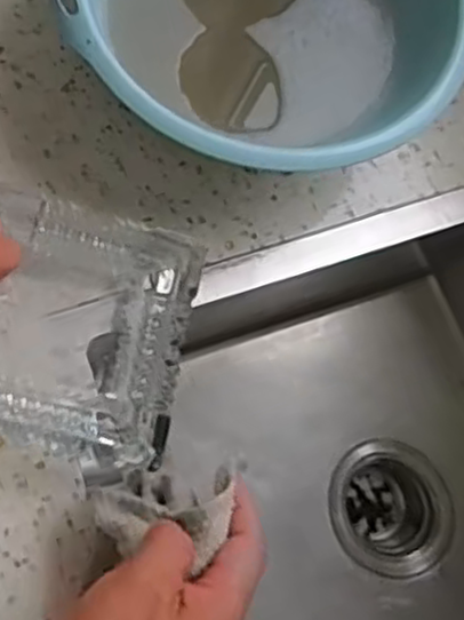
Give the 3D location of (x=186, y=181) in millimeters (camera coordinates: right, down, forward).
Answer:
(-32, -94, 587)

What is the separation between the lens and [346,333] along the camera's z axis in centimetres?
81.9

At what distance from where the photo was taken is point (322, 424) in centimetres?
79.6

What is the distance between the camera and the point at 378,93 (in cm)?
57.0

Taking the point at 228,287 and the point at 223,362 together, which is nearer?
the point at 228,287

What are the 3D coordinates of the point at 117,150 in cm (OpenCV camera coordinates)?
(-8.3, -11.6, 57.7)

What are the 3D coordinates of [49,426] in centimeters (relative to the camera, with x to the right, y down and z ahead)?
(-11.4, 7.1, 51.5)

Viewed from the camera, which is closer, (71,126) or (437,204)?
(71,126)

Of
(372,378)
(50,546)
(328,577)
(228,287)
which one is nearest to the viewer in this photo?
(50,546)

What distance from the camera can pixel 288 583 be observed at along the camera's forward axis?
733mm

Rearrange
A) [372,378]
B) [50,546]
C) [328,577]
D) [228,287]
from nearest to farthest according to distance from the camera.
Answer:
1. [50,546]
2. [228,287]
3. [328,577]
4. [372,378]

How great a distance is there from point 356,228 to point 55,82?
0.810 feet

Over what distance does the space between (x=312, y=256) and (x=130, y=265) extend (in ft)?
0.454

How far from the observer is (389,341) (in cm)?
84.1

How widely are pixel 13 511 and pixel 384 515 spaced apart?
42.8cm

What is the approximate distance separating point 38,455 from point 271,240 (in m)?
0.218

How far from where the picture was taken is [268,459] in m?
0.766

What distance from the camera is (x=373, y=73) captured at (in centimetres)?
57.4

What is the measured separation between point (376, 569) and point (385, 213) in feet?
1.120

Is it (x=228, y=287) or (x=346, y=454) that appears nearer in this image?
(x=228, y=287)

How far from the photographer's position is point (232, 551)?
0.440 meters

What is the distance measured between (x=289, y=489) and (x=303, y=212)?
27.6 cm

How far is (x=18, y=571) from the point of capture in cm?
51.9
